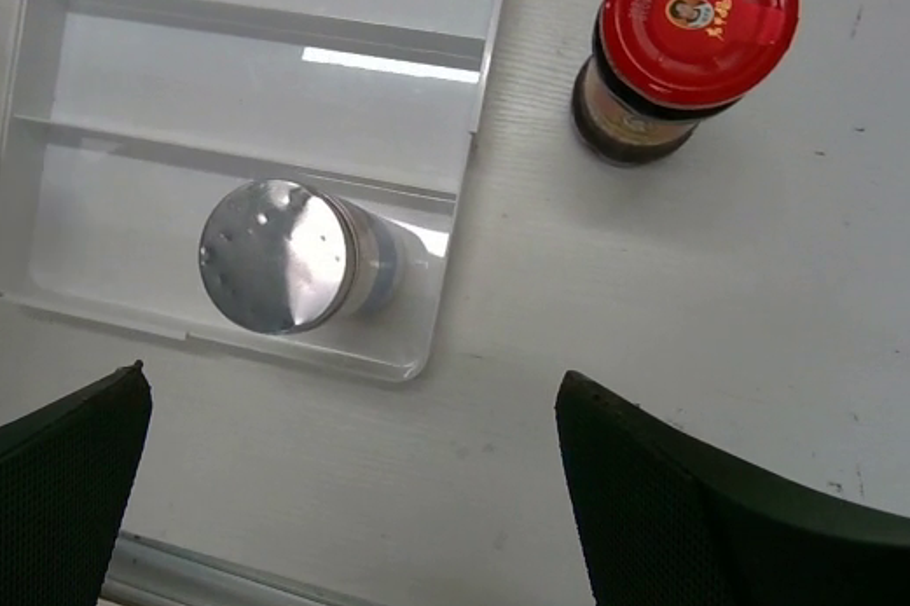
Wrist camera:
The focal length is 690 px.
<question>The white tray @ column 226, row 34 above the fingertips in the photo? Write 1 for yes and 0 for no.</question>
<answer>1.</answer>
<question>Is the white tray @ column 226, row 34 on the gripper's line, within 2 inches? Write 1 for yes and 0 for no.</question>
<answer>0</answer>
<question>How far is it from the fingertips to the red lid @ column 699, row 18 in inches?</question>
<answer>About 7.5 inches straight-line.</answer>
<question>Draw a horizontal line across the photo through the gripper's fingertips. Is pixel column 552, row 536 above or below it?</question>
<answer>In the photo, pixel column 552, row 536 is below the gripper's fingertips.</answer>
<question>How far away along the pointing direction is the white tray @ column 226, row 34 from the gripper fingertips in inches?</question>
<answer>About 11.8 inches.</answer>
